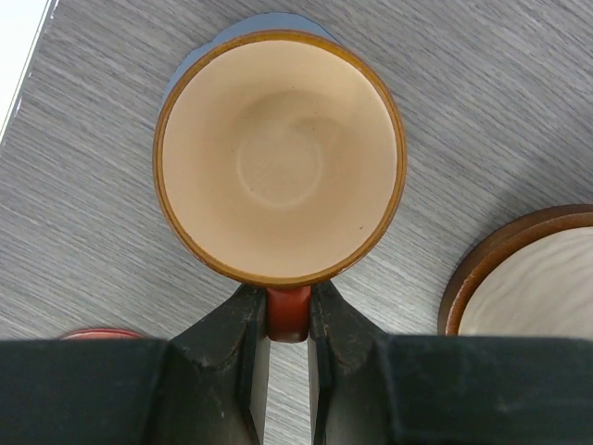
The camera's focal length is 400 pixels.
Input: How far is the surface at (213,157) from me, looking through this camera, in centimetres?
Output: 10.2 centimetres.
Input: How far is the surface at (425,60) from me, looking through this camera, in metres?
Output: 0.152 metres.
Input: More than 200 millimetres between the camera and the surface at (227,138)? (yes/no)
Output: No.
